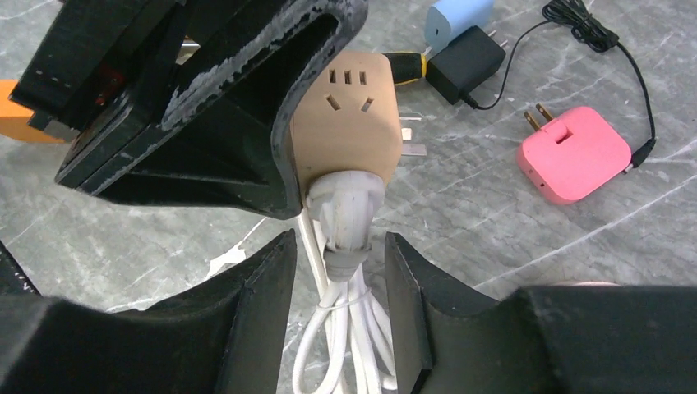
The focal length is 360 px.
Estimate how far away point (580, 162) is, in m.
0.250
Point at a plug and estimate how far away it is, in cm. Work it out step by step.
Location: (468, 61)
Edge pixels: (451, 42), (483, 81)
Apparent span = sqrt((483 - 451)^2 + (81 - 42)^2) = 50 px
Actual span ≈ 3.8 cm
Depth = focal length * actual span / apparent span = 360 * 3.8 / 50 = 27.4 cm
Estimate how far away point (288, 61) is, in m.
0.076
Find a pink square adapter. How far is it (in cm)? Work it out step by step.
Location: (574, 153)
Edge pixels: (529, 177), (603, 118)
Apparent span = sqrt((603 - 529)^2 + (177 - 118)^2) = 95 px
Actual span ≈ 6.7 cm
Depth = focal length * actual span / apparent span = 360 * 6.7 / 95 = 25.4 cm
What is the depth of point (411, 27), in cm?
30.7
